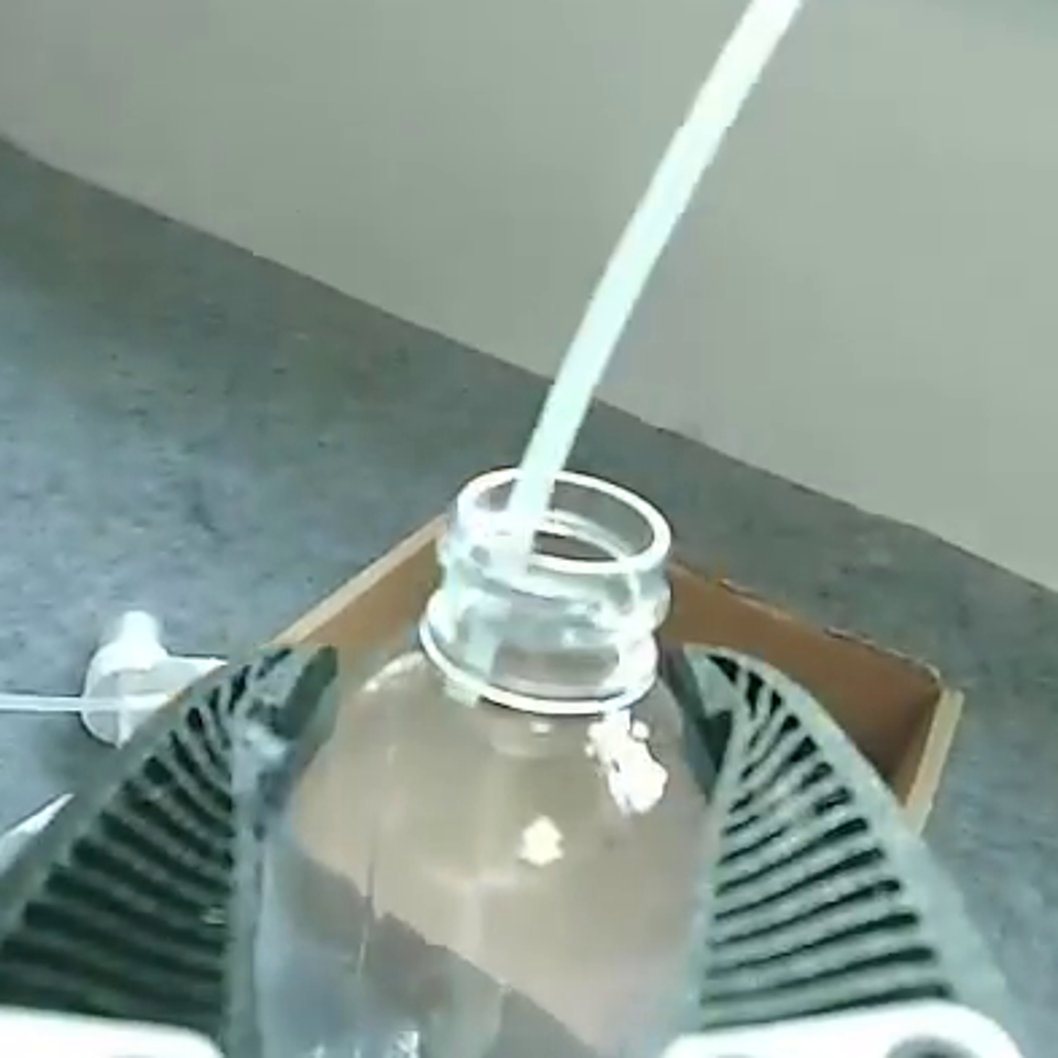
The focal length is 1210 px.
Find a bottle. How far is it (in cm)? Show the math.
Location: (485, 846)
Edge pixels: (300, 772), (695, 772)
Size in pixels = 695 - 300 = 395 px
Real size ≈ 3.5 cm
Depth = focal length * real size / size in pixels = 1210 * 3.5 / 395 = 10.7 cm
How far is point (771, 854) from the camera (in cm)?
9.1
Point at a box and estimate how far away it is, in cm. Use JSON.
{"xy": [897, 709], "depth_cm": 34.3}
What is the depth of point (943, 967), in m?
0.078
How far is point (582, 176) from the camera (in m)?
0.518
